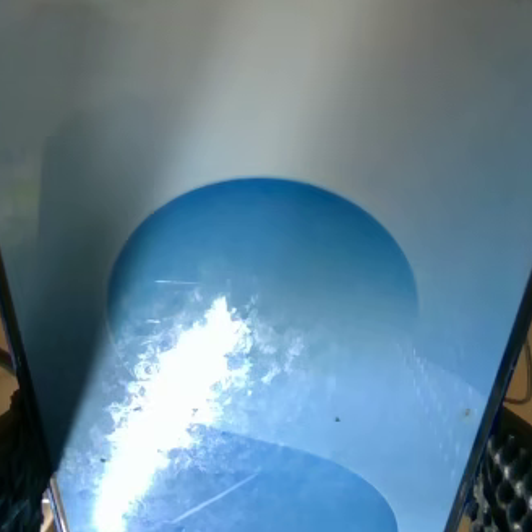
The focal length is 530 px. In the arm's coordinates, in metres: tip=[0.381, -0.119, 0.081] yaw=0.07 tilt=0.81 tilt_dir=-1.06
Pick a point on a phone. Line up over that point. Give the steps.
Phone: at (274, 135)
Where the gripper would land: (256, 433)
Offset right in the picture ≈ 0.014 m
Offset up in the picture ≈ 0.047 m
Picture right, in the arm's axes = (cos(yaw), sin(yaw)) = (cos(0.07), sin(0.07)) = (0.998, 0.070)
Picture up, in the arm's axes = (-sin(yaw), cos(yaw)) = (-0.070, 0.998)
Move = offset right * picture right + offset up * picture up = 0.014 * (0.998, 0.070) + 0.047 * (-0.070, 0.998) = (0.011, 0.048) m
Goal = tip + move = (0.381, -0.119) + (0.011, 0.048) = (0.392, -0.071) m
Length of the move = sqrt(0.011^2 + 0.048^2) = 0.049 m
Lined up already (within 0.02 m)? 0.049 >= 0.02, so no
